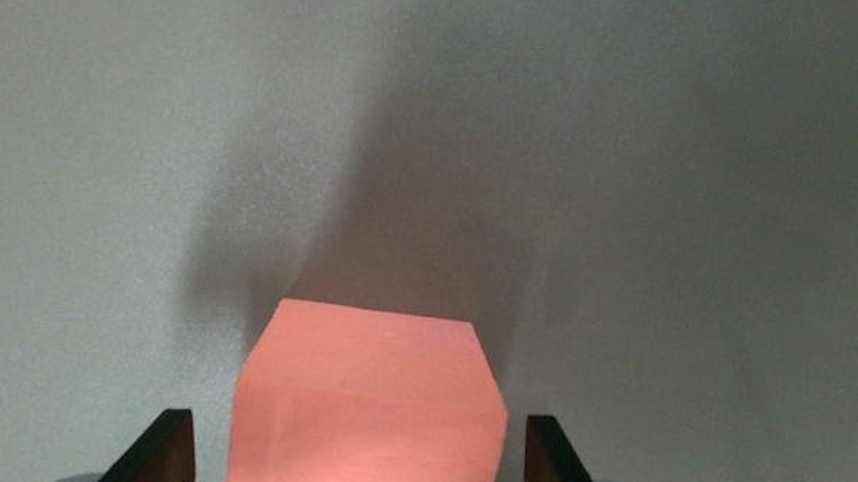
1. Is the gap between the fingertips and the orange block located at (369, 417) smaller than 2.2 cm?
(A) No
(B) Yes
A
